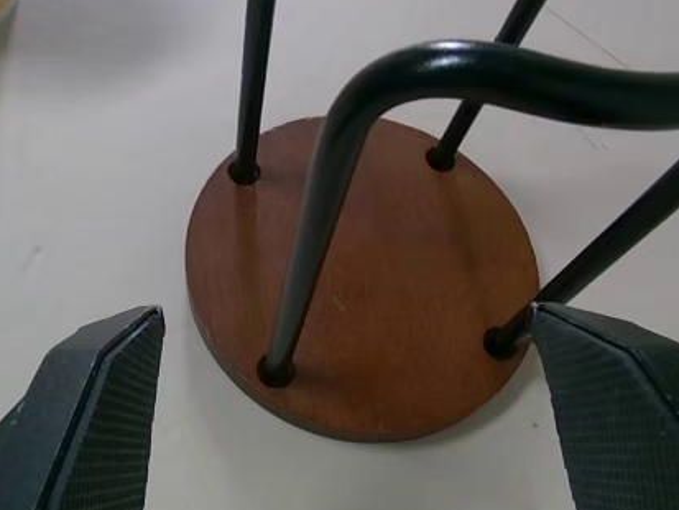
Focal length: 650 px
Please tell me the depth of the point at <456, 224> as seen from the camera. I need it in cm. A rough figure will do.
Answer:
21 cm
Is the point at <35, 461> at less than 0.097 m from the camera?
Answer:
yes
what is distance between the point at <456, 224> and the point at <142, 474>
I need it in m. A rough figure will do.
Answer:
0.15 m
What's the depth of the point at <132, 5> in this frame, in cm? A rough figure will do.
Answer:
24 cm
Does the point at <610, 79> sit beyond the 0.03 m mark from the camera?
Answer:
yes
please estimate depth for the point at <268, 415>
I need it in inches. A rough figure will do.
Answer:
7 in
